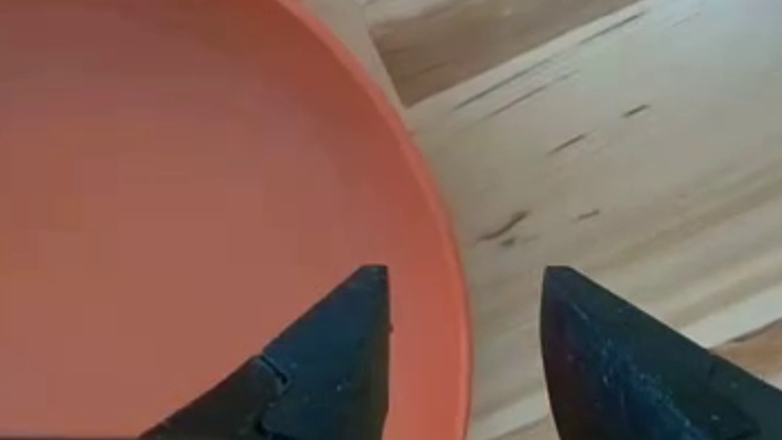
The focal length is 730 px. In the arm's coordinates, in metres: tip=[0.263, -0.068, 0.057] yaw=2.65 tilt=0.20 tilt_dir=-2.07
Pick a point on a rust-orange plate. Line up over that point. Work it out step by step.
Rust-orange plate: pixel (25, 190)
Where the gripper would land: (459, 238)
Offset right in the image ≈ -0.105 m
Offset up in the image ≈ 0.006 m
Image right, in the arm's axes = (cos(yaw), sin(yaw)) = (cos(2.65), sin(2.65)) = (-0.882, 0.472)
Image up, in the arm's axes = (-sin(yaw), cos(yaw)) = (-0.472, -0.882)
Move = offset right × image right + offset up × image up = -0.105 × (-0.882, 0.472) + 0.006 × (-0.472, -0.882) = (0.090, -0.055) m
New position = tip + move = (0.263, -0.068) + (0.090, -0.055) = (0.353, -0.123) m
Distance to move = √(0.090² + (-0.055)²) = 0.105 m
Already lined up (within 0.02 m)? 0.105 ≥ 0.02, so no
